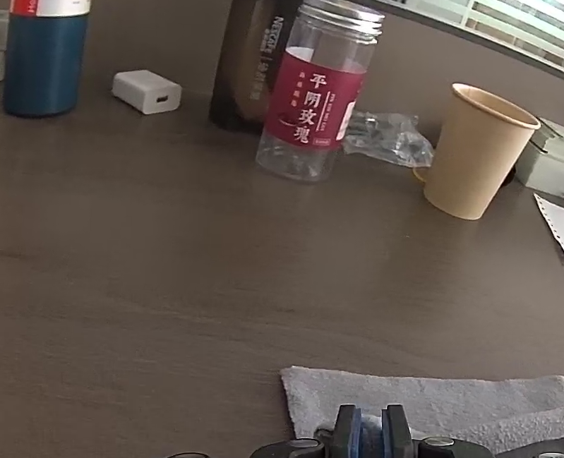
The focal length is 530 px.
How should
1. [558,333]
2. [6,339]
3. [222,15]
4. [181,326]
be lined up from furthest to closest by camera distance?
[222,15]
[558,333]
[181,326]
[6,339]

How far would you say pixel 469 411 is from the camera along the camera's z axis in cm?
22.4

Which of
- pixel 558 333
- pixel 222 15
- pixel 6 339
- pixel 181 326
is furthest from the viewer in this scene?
pixel 222 15

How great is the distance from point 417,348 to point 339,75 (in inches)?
7.83

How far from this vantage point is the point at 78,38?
0.39 meters

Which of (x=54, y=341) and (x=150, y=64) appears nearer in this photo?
(x=54, y=341)

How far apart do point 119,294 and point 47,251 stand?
0.05 metres

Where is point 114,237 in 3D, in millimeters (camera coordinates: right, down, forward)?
(-94, 3, 285)

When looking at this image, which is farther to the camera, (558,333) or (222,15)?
(222,15)

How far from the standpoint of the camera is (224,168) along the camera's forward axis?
0.39 metres

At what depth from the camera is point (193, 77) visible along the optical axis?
52.0 cm

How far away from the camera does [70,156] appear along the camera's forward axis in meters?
0.35

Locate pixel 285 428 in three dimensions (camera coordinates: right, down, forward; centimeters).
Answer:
(0.0, 7.8, 19.8)

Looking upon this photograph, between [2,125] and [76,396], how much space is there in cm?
27.7

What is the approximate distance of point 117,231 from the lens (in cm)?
29.1

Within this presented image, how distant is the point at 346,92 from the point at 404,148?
15.1 centimetres

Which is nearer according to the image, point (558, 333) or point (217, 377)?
point (217, 377)

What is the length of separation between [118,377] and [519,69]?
0.53 m

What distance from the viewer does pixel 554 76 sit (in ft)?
1.77

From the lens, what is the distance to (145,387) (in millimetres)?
202

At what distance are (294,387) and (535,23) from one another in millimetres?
510

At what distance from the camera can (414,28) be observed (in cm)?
51.5

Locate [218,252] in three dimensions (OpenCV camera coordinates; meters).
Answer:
(-0.036, 0.013, 0.294)
